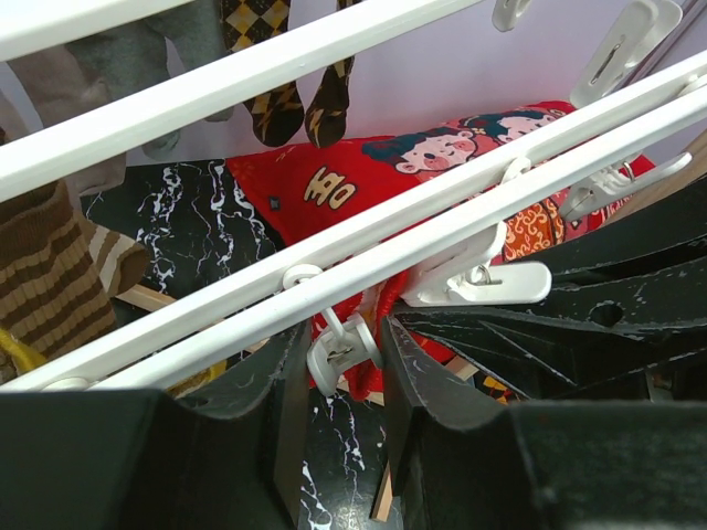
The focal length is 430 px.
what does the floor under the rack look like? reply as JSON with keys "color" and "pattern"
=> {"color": "black", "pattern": "white marble-like veins"}
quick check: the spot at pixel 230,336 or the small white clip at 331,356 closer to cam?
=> spot at pixel 230,336
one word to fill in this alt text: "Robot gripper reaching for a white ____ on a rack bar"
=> clip
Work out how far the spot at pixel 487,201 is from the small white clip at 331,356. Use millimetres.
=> 66
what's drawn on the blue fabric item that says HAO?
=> The item that says HAO is red, not blue, and it has cartoon faces on it.
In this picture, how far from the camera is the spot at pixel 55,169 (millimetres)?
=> 149
